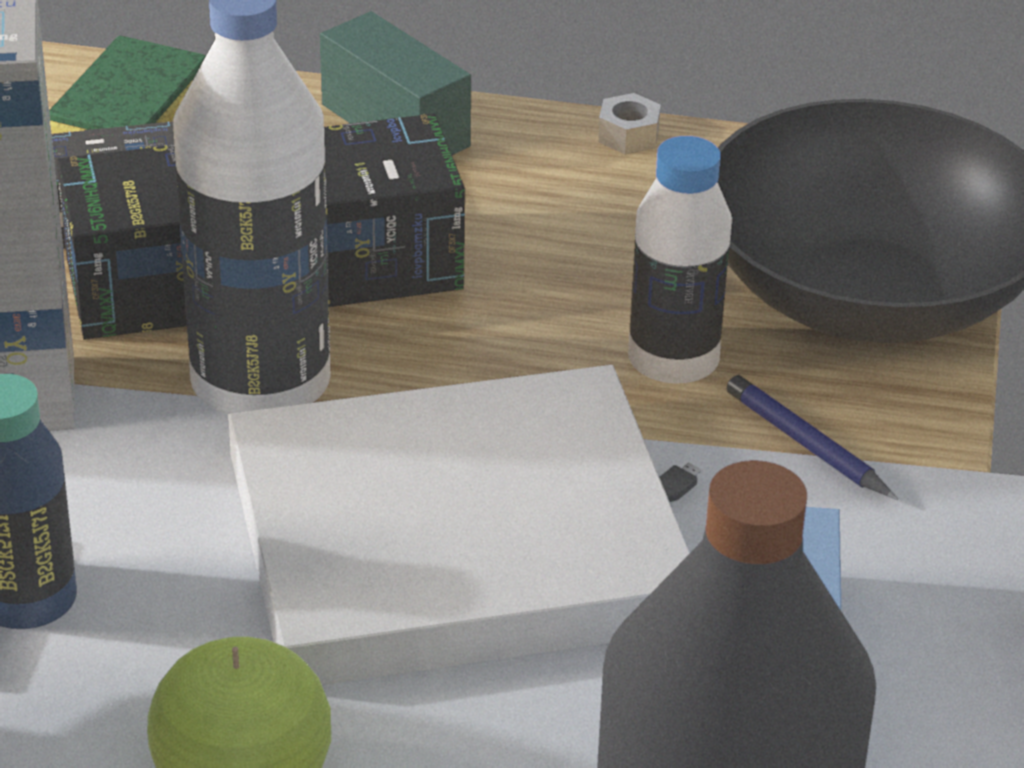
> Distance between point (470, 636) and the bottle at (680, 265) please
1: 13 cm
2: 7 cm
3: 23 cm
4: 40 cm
3: 23 cm
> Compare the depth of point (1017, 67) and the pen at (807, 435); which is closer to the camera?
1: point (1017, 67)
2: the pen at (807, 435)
2: the pen at (807, 435)
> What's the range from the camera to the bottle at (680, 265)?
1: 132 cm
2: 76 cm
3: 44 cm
1: 132 cm
